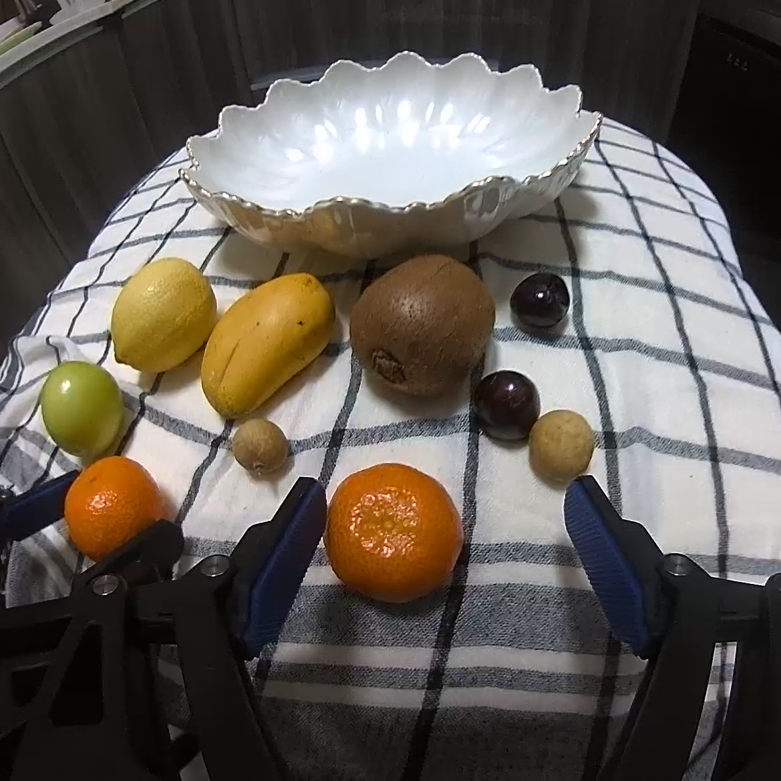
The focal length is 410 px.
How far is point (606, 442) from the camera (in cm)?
16.7
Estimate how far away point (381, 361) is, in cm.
15.5
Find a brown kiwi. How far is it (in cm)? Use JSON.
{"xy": [421, 327], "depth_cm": 15.0}
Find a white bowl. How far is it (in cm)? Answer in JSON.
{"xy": [410, 151], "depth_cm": 30.6}
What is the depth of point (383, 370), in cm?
15.9
